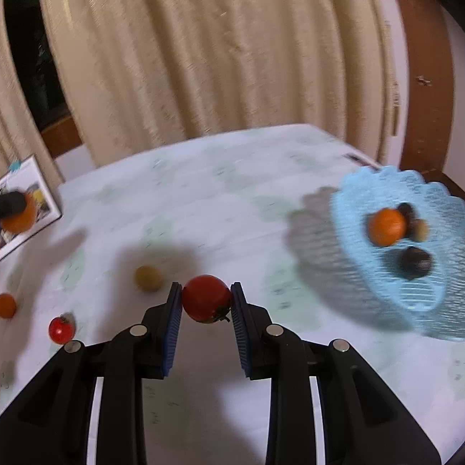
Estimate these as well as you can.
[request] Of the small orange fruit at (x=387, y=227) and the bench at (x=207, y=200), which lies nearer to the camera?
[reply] small orange fruit
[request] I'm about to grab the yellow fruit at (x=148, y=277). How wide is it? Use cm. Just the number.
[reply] 2.9
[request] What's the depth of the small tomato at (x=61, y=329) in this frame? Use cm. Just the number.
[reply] 16.4
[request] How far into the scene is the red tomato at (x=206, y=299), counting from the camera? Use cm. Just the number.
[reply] 10.8
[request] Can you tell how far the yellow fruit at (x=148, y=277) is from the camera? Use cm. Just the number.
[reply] 19.6
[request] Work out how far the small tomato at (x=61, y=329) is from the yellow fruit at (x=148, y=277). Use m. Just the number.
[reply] 0.105
